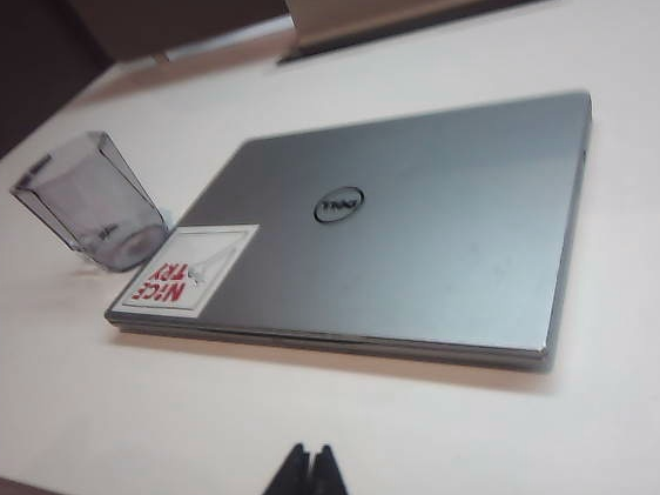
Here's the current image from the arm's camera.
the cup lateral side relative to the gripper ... left
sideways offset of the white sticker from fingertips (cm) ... left by 13
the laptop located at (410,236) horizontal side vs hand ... right
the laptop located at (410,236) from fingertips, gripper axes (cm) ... right by 3, down by 8, forward by 23
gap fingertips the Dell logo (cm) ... 31
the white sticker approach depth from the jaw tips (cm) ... 27
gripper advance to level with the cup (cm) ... 32
